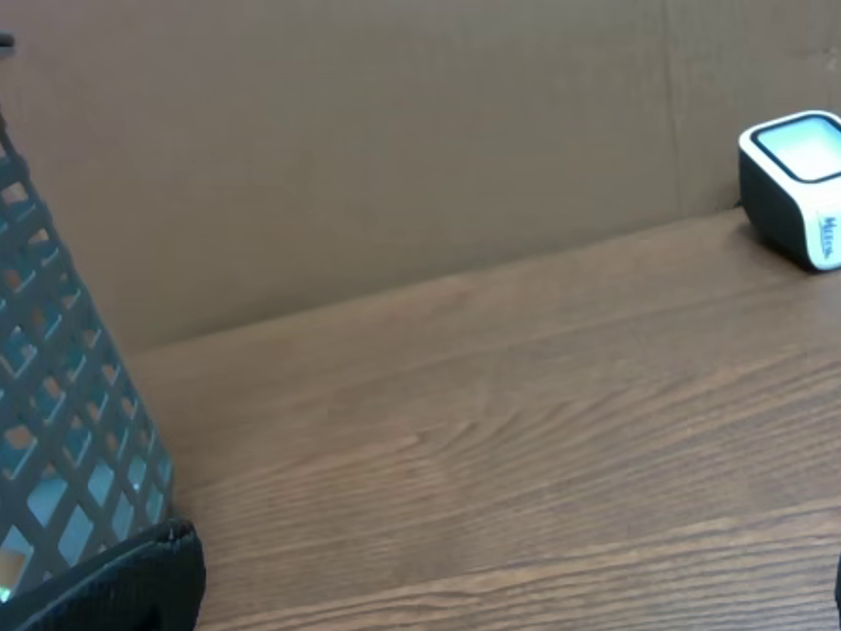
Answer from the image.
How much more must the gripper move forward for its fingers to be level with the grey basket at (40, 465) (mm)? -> About 119 mm.
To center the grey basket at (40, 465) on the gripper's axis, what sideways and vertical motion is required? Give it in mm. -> Left: 184 mm and down: 76 mm.
